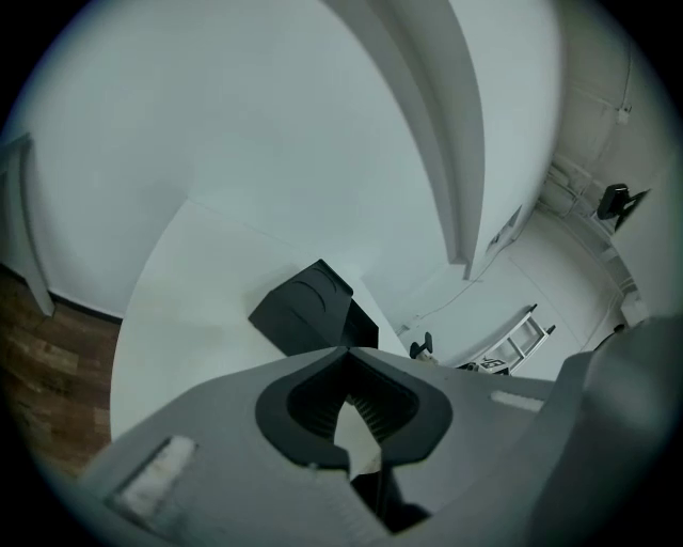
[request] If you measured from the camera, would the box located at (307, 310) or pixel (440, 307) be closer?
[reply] box located at (307, 310)
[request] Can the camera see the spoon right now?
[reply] no
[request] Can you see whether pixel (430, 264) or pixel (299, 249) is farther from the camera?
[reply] pixel (430, 264)
